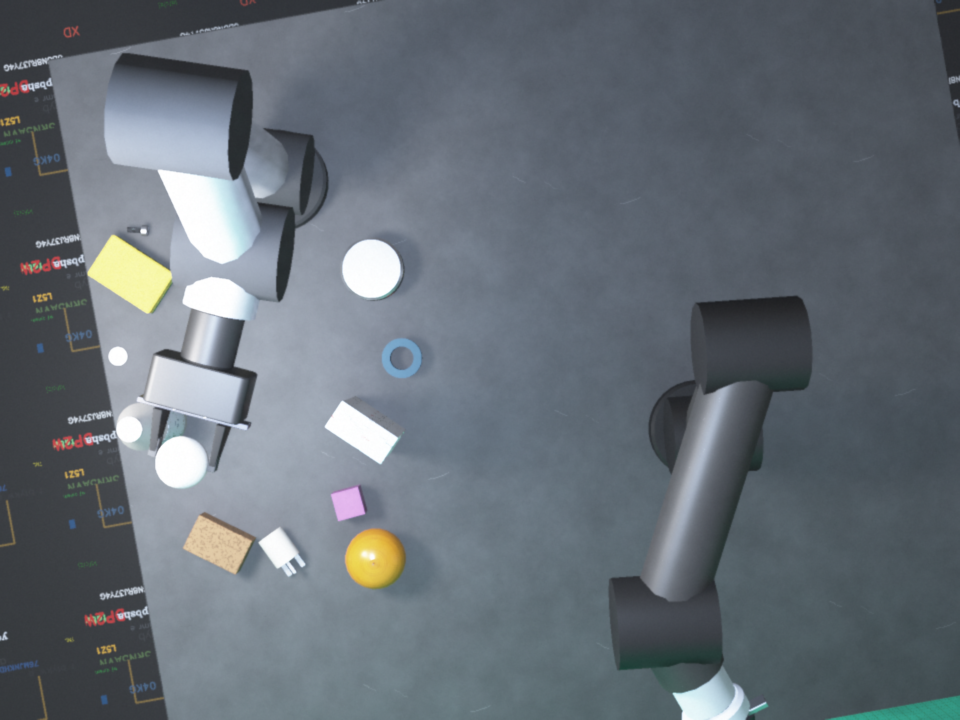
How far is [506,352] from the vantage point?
1.810m

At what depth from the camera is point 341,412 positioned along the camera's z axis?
163.0cm

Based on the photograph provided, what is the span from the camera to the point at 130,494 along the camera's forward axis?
1.811m

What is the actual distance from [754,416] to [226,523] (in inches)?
30.56

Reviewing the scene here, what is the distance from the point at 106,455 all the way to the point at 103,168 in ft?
2.969

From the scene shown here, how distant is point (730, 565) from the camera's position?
1812 millimetres

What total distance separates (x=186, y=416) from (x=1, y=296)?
37.06 inches

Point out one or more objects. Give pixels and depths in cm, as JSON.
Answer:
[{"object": "charger", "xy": [281, 550], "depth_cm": 177.9}, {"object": "box", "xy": [365, 428], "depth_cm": 163.0}]

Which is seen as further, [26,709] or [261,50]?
[26,709]

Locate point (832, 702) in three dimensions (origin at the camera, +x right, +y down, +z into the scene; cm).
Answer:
(48.4, 47.0, 181.3)

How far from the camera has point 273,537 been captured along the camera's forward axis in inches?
70.04

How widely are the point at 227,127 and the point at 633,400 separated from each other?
81.7 centimetres

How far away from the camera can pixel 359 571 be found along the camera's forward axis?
5.716 feet

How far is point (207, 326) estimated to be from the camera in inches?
54.92

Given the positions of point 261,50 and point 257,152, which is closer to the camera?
point 257,152

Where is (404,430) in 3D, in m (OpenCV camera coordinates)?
(-0.102, 0.095, 1.782)

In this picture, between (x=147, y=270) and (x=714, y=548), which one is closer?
(x=714, y=548)

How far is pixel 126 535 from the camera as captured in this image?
8.421 ft
